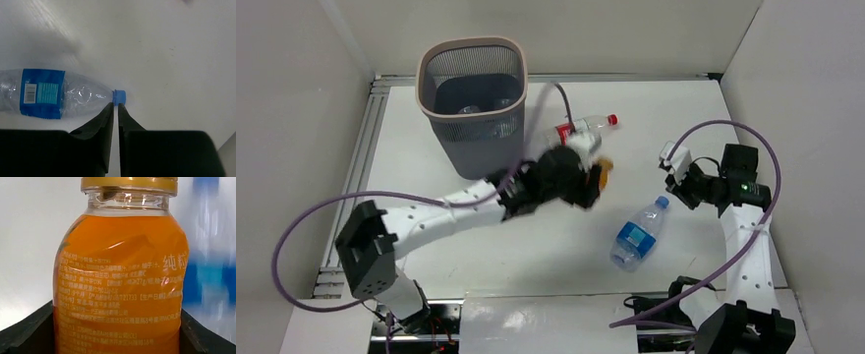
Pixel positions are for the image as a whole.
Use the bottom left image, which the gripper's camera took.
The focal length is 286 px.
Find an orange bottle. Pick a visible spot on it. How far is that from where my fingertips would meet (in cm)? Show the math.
Where the fingertips would meet: at (116, 308), depth ≈ 14.9 cm
Orange bottle: at (117, 260), depth ≈ 9.7 cm
Ahead = object depth - fingertip depth = 9.7 - 14.9 = -5.2 cm
Right of the fingertips ≈ 0.2 cm
Down from the fingertips ≈ -2.2 cm
Straight-line distance = sqrt(ahead^2 + right^2 + down^2) = sqrt((-5.2)^2 + 0.2^2 + (-2.2)^2) = 5.6 cm
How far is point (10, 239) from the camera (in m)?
0.301
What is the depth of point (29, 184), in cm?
30.9
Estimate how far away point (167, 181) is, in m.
0.106
